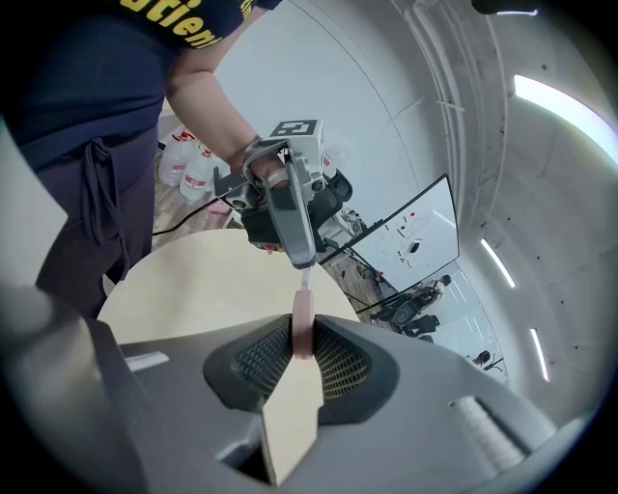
what is distance of the surface at (x=394, y=280) to the camera
A) 0.30 m
B) 1.44 m
C) 0.66 m
Answer: B)
depth of the pink tape measure @ (x=301, y=328)
A) 0.43 m
B) 0.09 m
C) 0.20 m
Answer: B)
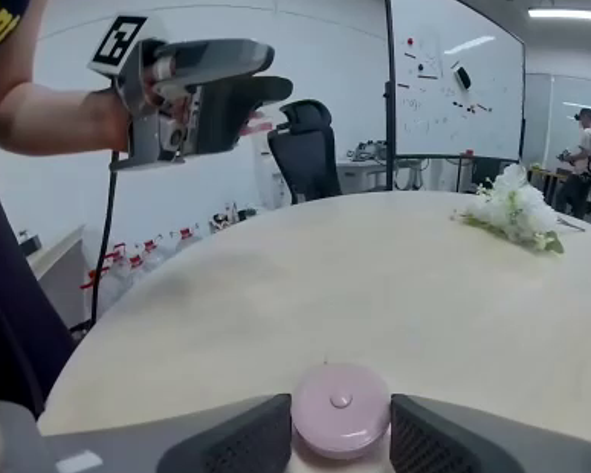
what is distance of the pink tape measure @ (x=341, y=411) to the camera
A) 0.02 m
B) 0.05 m
C) 0.01 m
D) 0.09 m
Answer: D)
depth of the surface at (x=492, y=380)
A) 0.17 m
B) 0.09 m
Answer: B)
